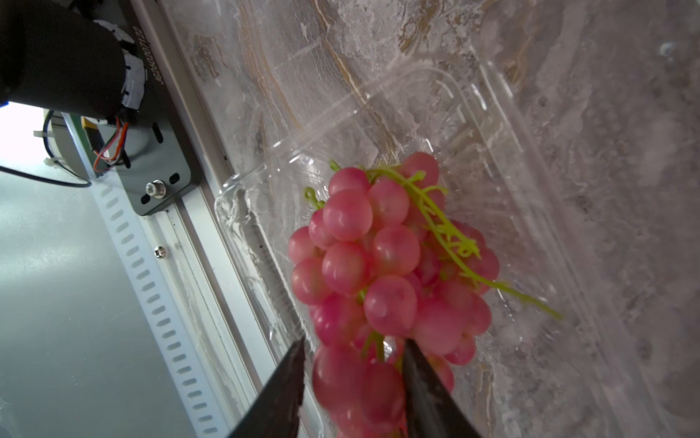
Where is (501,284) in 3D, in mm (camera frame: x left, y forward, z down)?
(-89, 144, 38)

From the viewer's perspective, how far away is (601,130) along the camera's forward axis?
126 millimetres

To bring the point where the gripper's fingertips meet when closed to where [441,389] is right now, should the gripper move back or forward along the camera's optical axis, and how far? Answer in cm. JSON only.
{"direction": "back", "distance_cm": 2.4}

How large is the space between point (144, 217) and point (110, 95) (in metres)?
0.09

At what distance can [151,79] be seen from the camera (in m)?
0.19

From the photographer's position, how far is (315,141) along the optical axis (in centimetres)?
16.7

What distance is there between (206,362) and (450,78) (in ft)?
0.91

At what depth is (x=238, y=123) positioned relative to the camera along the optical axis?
18.1cm

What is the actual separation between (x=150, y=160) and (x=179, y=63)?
2.89 inches

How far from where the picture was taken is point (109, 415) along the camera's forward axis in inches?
10.13

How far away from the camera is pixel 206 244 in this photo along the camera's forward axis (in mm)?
201

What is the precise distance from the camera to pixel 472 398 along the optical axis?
0.16m

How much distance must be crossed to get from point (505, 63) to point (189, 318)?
0.29 m

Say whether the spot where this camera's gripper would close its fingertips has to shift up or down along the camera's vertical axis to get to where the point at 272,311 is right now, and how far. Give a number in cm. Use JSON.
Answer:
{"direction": "down", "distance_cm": 2.0}

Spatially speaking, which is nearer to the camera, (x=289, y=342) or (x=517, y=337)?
(x=517, y=337)

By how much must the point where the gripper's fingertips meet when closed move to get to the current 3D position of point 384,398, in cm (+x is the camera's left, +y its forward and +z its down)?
(-1.0, -1.7, 0.4)

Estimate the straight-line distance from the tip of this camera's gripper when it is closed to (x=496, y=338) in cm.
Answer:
10.7

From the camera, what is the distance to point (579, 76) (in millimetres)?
126

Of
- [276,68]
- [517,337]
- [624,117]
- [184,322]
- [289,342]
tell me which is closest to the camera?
[624,117]

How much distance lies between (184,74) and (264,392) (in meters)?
0.22

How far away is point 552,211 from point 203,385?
0.29 m

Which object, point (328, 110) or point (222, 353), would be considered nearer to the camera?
point (328, 110)

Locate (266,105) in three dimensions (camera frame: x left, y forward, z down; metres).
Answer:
(0.059, 0.173, -0.072)

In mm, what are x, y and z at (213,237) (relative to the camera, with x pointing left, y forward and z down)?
(111, 199, 17)

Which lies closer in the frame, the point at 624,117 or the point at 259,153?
the point at 624,117

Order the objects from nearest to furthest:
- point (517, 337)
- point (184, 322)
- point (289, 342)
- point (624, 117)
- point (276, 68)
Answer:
point (624, 117)
point (517, 337)
point (276, 68)
point (289, 342)
point (184, 322)

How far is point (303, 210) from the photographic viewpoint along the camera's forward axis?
0.17m
